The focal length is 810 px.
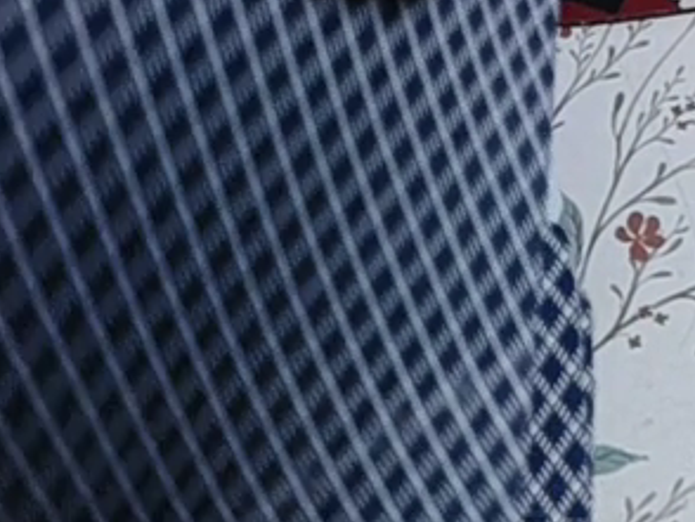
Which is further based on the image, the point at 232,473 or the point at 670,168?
the point at 670,168

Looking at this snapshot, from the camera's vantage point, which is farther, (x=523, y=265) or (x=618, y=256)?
(x=618, y=256)

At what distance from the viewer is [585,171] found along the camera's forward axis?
0.804ft

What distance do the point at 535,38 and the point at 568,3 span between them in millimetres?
215

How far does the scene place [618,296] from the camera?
22.6 centimetres

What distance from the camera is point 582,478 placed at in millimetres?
79

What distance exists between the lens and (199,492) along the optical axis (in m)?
0.07

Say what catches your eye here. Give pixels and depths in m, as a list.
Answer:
- blue-checked deck (247, 334): 0.070 m

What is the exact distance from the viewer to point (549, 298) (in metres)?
0.08

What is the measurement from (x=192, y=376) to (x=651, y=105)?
221 mm

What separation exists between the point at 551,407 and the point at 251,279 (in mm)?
34

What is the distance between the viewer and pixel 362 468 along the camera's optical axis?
73 mm

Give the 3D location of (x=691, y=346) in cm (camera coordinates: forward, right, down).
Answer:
(21.4, 9.7, 2.5)

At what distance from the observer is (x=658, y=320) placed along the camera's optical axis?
21.9 centimetres

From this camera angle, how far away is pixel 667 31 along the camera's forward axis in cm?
25.7

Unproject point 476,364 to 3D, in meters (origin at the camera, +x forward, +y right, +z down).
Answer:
(0.078, 0.013, 0.010)

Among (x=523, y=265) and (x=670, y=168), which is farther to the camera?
(x=670, y=168)
